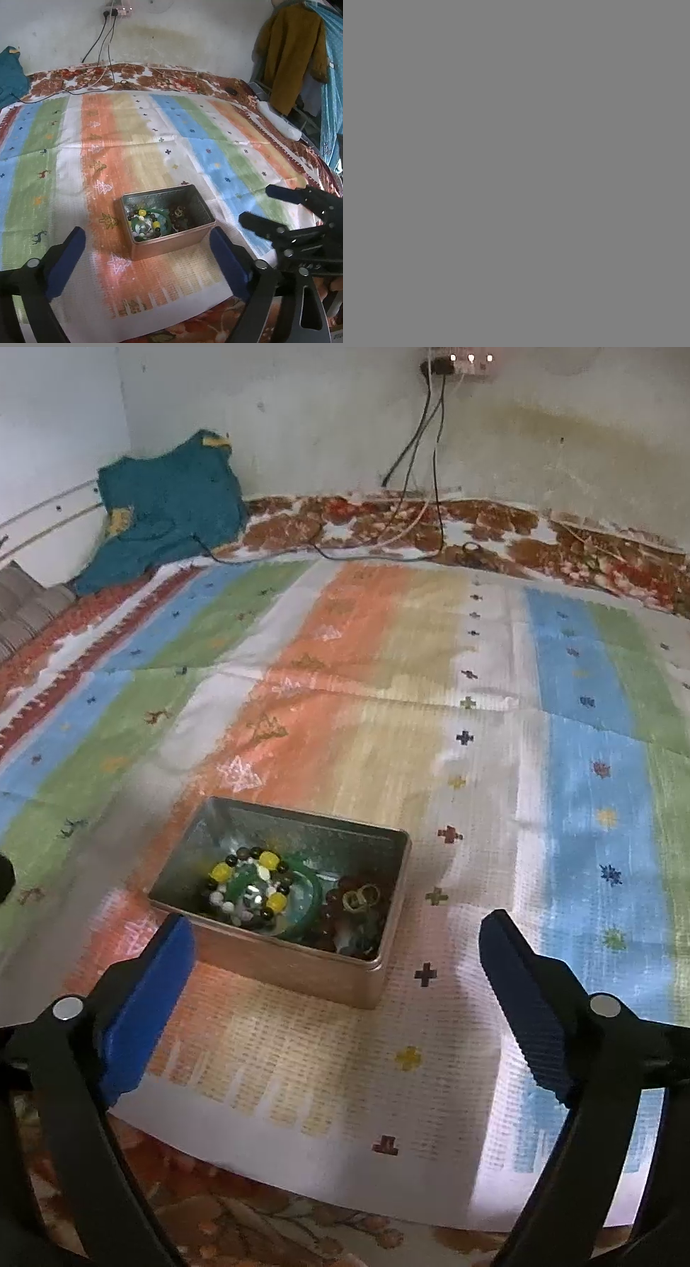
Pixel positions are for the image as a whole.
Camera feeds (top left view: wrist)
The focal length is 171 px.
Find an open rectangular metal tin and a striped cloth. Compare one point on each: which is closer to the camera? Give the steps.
Open rectangular metal tin: pixel (173, 245), depth ≈ 26.1 cm
Striped cloth: pixel (116, 144), depth ≈ 45.9 cm
Comparison: 26.1 < 45.9
Closer: open rectangular metal tin
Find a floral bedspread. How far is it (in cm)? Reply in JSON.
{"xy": [200, 78], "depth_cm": 97.4}
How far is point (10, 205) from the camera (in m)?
0.28
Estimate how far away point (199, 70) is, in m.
1.02
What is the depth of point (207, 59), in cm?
95.8
